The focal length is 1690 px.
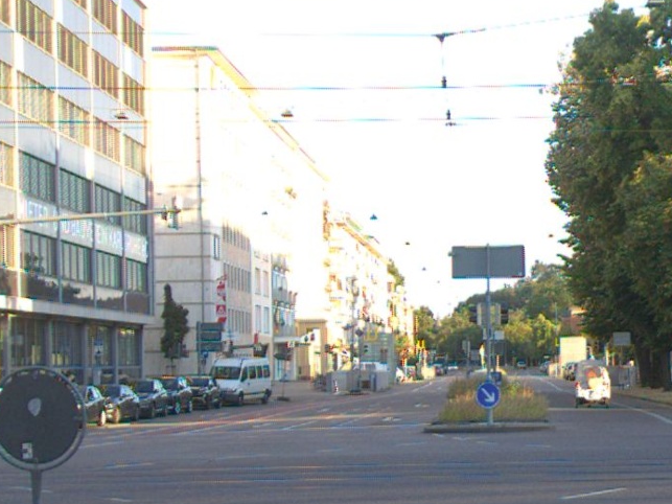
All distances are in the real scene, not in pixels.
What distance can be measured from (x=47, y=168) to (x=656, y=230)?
3311 centimetres

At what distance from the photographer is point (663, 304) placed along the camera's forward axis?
73454mm

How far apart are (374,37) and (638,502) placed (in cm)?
664

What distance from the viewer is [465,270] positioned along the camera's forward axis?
46258 millimetres

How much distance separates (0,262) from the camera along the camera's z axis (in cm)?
7305

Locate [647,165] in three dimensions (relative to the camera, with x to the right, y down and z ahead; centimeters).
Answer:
(1129, -304, 6085)

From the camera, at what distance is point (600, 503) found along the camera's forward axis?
18.6m

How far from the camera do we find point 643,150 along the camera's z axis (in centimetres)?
6876

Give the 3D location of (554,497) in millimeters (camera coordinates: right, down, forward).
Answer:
(2530, 2713, 19415)

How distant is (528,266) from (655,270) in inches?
756

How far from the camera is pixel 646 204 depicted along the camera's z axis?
63670 mm

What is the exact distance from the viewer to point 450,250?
46.2m

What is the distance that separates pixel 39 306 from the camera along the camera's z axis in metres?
77.4

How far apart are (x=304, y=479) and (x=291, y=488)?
2126 millimetres

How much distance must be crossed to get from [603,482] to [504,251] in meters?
24.9

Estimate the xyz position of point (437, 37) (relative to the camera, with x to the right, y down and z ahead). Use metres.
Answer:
(1.28, -2.57, 21.45)

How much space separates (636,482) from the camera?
21274 millimetres
